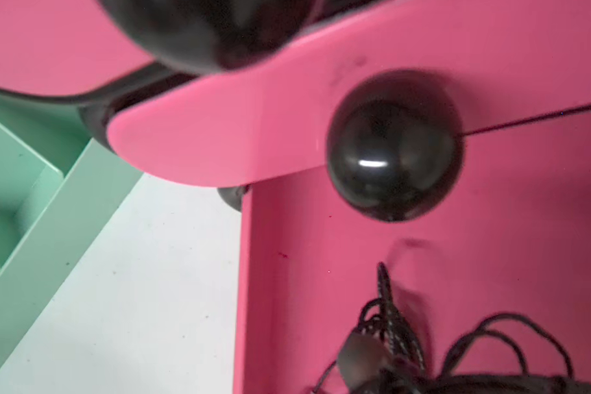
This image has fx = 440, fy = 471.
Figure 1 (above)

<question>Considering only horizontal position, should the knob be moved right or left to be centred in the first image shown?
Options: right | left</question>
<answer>left</answer>
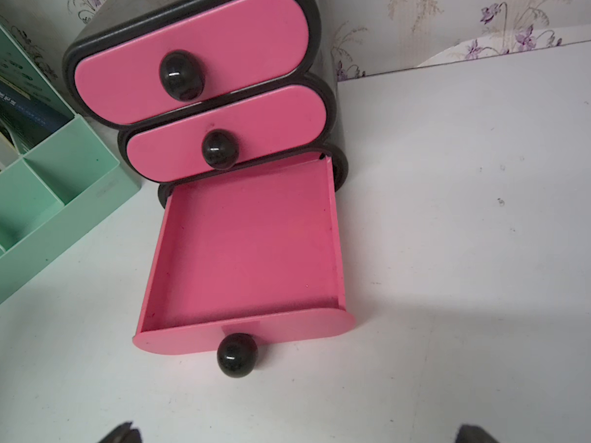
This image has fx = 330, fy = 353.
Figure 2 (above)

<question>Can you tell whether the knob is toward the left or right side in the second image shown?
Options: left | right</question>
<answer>left</answer>
